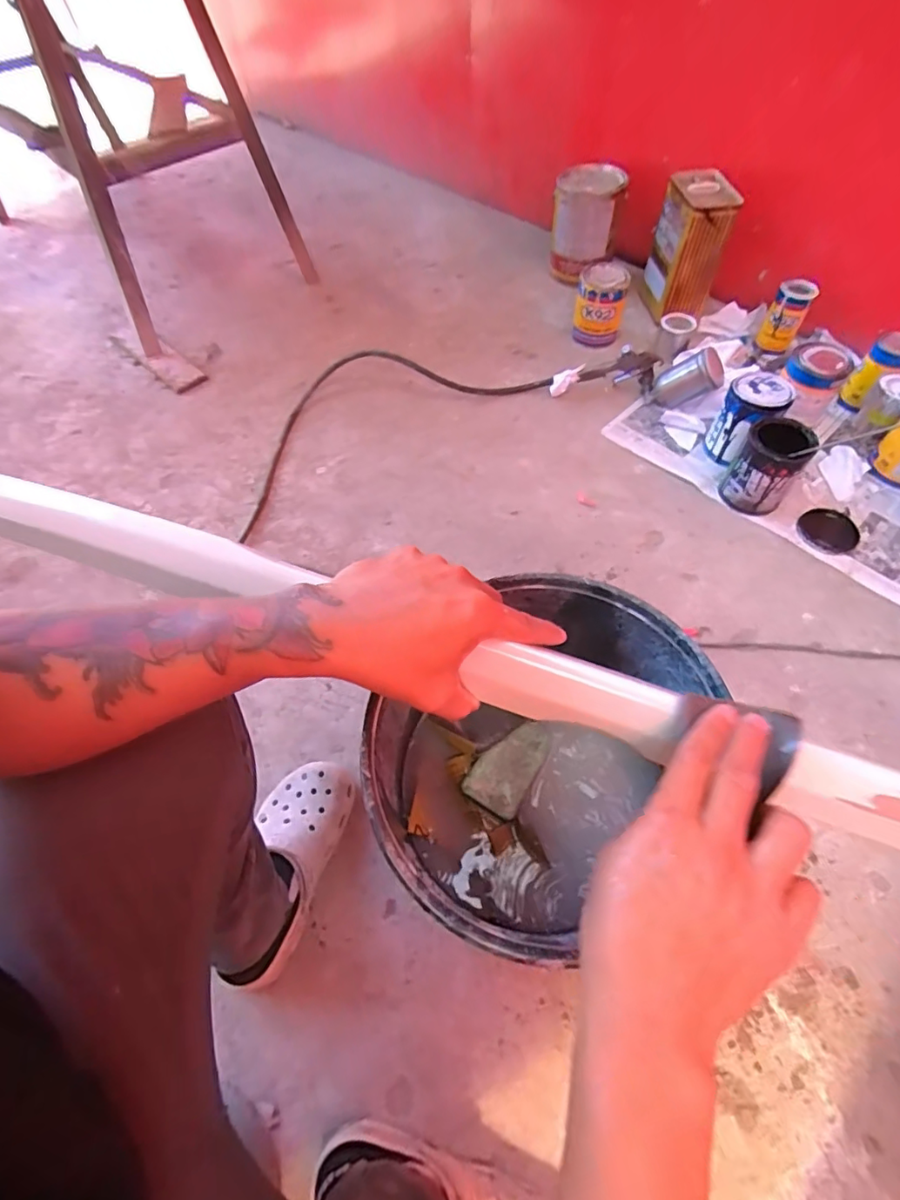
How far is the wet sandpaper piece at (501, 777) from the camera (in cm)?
55.8
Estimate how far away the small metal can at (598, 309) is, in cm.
117.6
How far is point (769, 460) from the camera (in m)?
0.857
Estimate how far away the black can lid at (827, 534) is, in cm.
90.7
